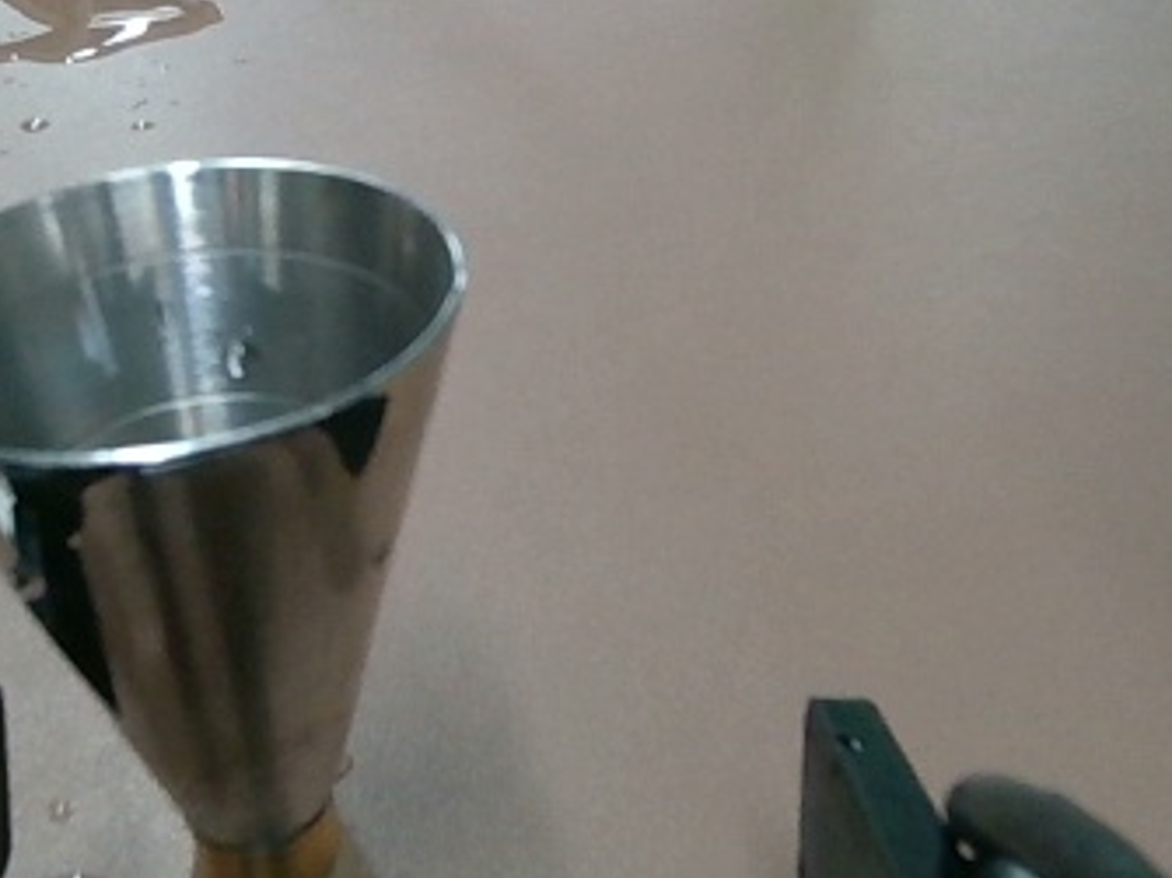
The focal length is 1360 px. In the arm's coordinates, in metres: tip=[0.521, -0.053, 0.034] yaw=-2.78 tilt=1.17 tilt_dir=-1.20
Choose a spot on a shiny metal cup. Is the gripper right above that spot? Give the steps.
Shiny metal cup: pixel (166, 376)
Spot straight below the gripper: (404, 765)
Gap right in the picture ≈ -0.018 m
Gap up in the picture ≈ -0.005 m (measured in the arm's xy plane; from this camera angle, the point appears above the landing spot)
Picture right, in the arm's axes = (cos(yaw), sin(yaw)) = (cos(-2.78), sin(-2.78)) = (-0.935, -0.354)
Picture up, in the arm's axes = (-sin(yaw), cos(yaw)) = (0.354, -0.935)
Move = gap right · picture right + gap up · picture up = -0.018 · (-0.935, -0.354) + (-0.005) · (0.354, -0.935) = (0.015, 0.011) m
Target = tip + move = (0.521, -0.053) + (0.015, 0.011) = (0.536, -0.042) m
Distance to move = √(0.015² + 0.011²) = 0.019 m
Lined up (within 0.02 m)? 0.019 < 0.02, so yes
